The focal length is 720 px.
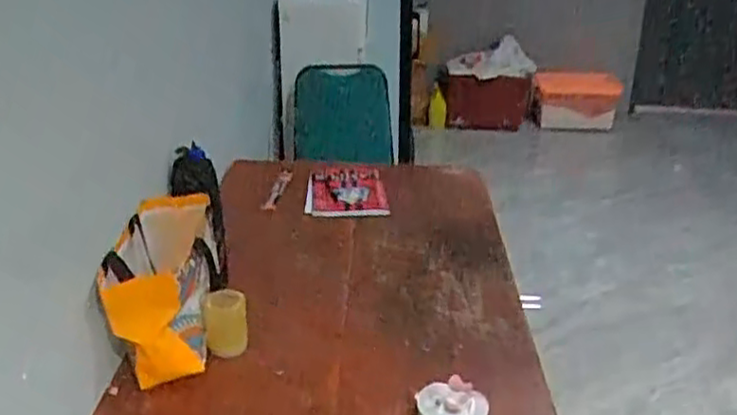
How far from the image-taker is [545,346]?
6.879 feet

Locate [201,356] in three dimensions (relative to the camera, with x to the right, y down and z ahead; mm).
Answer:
(-254, 227, 1093)

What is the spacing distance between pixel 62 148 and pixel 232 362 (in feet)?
1.375

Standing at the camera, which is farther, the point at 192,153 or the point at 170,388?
the point at 192,153

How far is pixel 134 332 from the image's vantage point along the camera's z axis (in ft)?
3.245

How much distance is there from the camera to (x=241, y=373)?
1.150 metres

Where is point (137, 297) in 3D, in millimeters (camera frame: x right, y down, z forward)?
(-313, 121, 976)

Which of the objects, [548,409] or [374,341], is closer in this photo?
[548,409]

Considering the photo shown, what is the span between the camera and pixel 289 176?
1.703 meters

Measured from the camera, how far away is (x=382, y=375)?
4.203ft

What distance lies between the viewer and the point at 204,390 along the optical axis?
1095 mm

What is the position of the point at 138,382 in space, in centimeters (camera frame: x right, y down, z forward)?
(-33.1, 25.2, 103.8)

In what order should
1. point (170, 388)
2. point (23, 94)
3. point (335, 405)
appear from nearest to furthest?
point (23, 94) < point (170, 388) < point (335, 405)

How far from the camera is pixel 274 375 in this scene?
1.150m

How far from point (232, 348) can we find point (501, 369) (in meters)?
0.427

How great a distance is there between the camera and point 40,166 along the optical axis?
39.92 inches

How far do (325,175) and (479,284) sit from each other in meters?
0.574

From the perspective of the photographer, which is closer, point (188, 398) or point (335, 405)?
point (188, 398)

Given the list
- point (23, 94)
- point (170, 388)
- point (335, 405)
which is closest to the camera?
point (23, 94)

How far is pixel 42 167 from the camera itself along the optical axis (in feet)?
3.321

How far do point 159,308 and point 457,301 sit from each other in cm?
51.3

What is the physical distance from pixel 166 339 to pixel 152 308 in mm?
55

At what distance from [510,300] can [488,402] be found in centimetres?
30.3
